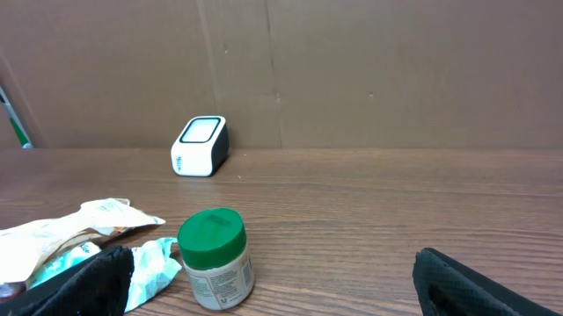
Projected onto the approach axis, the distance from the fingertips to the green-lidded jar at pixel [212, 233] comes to 0.15 m.
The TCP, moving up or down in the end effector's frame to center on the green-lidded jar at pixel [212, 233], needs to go 0.11 m down.
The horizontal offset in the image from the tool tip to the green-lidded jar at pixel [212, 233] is 0.07 m left.
